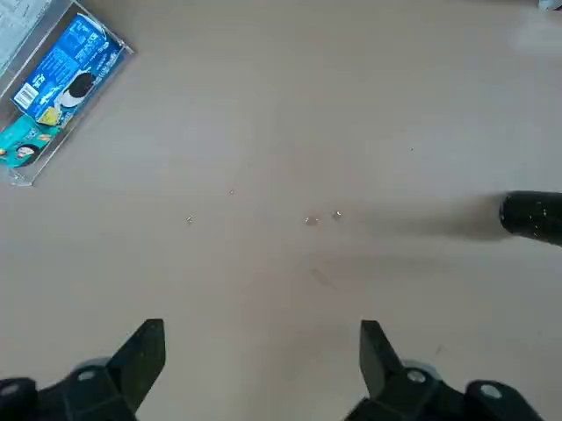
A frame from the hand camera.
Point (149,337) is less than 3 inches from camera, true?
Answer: Nope.
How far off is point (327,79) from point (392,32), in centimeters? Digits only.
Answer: 14.1
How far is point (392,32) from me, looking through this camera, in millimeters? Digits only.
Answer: 601
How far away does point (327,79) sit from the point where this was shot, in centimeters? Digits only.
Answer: 60.8
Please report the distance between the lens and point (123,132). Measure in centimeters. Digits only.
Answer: 61.2
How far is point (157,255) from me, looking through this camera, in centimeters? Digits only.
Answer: 63.9
